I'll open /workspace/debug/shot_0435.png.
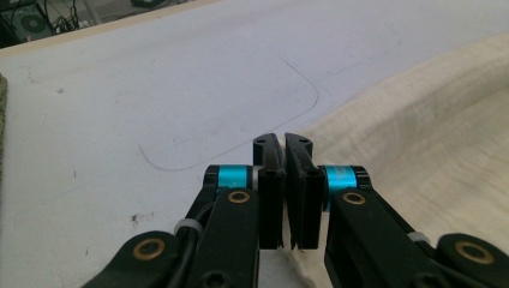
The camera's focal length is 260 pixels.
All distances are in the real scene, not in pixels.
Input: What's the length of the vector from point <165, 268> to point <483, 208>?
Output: 167 millimeters
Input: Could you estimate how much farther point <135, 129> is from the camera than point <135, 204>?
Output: Depth difference is 40 millimeters.
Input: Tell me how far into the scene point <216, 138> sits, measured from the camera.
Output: 185 millimeters, roughly.
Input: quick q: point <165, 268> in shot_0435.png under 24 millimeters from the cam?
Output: No.
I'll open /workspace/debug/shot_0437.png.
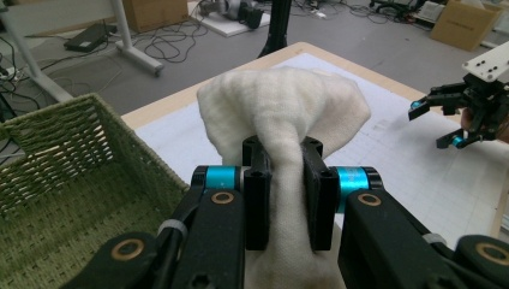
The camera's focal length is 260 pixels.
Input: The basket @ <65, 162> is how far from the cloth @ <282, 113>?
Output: Roughly 348 millimeters.
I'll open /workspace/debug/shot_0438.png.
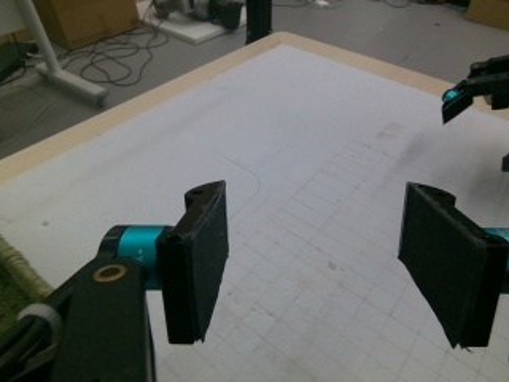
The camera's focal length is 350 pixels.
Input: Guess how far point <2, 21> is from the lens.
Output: Roughly 1590 millimeters from the viewpoint.
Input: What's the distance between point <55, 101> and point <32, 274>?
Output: Approximately 1850 millimeters.
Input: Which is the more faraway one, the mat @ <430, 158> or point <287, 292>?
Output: The more distant is the mat @ <430, 158>.
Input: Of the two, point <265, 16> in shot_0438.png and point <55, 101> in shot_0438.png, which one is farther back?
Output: The farther one is point <55, 101> in shot_0438.png.
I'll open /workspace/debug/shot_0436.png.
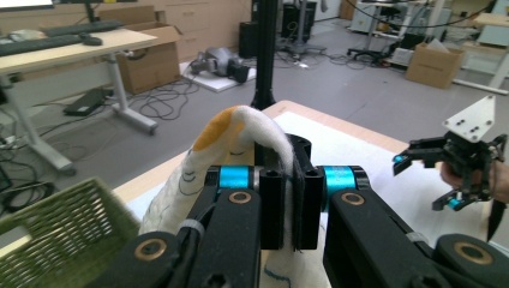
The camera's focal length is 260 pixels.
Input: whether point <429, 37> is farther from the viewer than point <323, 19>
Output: No.
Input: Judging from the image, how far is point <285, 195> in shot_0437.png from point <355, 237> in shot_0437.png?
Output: It comes to 28 millimeters.
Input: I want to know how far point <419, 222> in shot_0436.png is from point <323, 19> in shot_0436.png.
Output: Looks like 4757 millimeters.
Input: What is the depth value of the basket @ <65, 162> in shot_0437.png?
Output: Maybe 336 millimeters.
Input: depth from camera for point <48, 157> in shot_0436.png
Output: Point <48, 157> in shot_0436.png sits about 1434 millimeters away.
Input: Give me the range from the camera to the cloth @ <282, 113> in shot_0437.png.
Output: Estimated at 105 millimeters.
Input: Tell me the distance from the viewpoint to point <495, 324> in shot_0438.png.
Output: Maybe 270 millimeters.
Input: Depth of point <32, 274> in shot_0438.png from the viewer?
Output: 175 millimeters, roughly.
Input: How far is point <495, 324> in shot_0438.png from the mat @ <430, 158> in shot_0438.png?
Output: Estimated: 215 millimeters.
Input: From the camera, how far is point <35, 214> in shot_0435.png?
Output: About 150 millimeters.
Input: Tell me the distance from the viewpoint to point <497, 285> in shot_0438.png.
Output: Estimated at 66 millimeters.
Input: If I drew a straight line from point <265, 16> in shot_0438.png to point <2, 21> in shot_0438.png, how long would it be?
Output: About 1155 millimeters apart.
